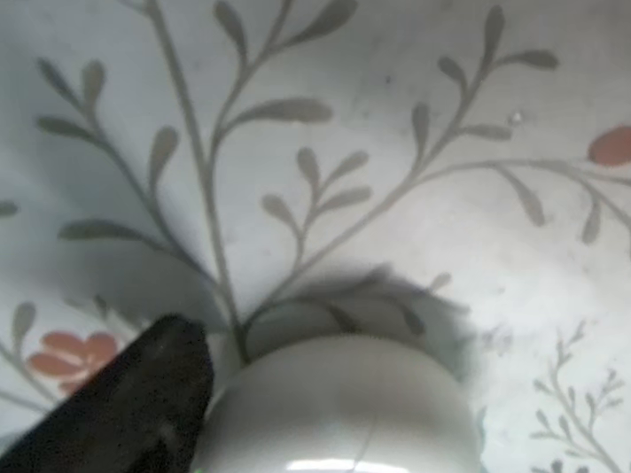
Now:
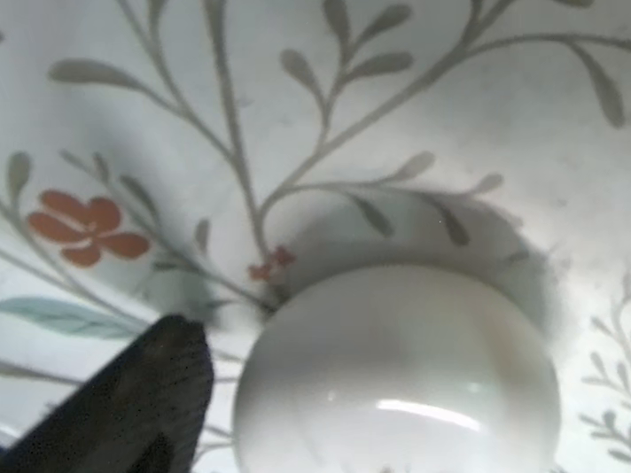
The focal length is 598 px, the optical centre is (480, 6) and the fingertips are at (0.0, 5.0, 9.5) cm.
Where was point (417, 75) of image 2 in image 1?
[376, 203]
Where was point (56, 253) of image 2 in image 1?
[53, 387]
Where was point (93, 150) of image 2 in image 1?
[94, 293]
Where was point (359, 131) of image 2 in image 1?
[329, 252]
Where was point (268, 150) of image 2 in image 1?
[250, 275]
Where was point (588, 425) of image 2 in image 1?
out of view
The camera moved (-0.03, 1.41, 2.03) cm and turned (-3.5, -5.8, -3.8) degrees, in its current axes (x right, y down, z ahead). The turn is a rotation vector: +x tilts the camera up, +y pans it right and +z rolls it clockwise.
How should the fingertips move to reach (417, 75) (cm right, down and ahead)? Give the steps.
Match in image 1: (376, 203)
Lens distortion: small, but non-square pixels can throw off triangulation
Depth ≈ 7.6 cm
Right of the camera = (x - centre x) × depth / focal length = (417 - 480) × 7.6 / 598 = -0.8 cm
Down from the camera = (y - centre y) × depth / focal length = (75 - 6) × 7.6 / 598 = 0.9 cm
Offset = (right, down, depth) - fingertips = (-0.8, 0.9, 7.6) - (0.0, 5.0, 9.5) = (-0.8, -4.1, -1.9) cm
Between the fingers? no
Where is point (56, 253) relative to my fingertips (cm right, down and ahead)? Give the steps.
Match in image 1: (53, 387)
Lens distortion: small
Corrected for the turn = (53, 387) rotated by (3.5, 5.8, 3.8) degrees = (130, 292)
Disparity in x = 130 - 56 = 74 px
Pixels from centre = 130 - 480 = -350 px
Depth = (focal length × move right - pixels from centre × move ahead) / disparity = (598 × (-0.03) - (-350) × 2.03) / 74 = (-17.94 - (-710.5)) / 74 = 692.56 / 74 = 9.4 cm
Right of the camera ≈ -6.7 cm
Down from the camera ≈ 3.6 cm
Offset = (right, down, depth) - fingertips = (-6.7, 3.6, 9.4) - (0.0, 5.0, 9.5) = (-6.7, -1.4, -0.1) cm
Between the fingers? no
